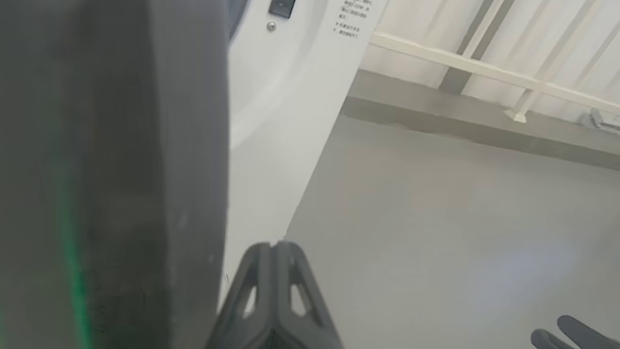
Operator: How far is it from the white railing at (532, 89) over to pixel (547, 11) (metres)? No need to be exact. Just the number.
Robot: 0.3
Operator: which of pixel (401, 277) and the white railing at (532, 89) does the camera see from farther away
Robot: white railing at (532, 89)
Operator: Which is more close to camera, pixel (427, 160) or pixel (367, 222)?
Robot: pixel (367, 222)
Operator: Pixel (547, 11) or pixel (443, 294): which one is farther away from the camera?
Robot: pixel (547, 11)
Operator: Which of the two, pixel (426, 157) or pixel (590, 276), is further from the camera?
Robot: pixel (426, 157)
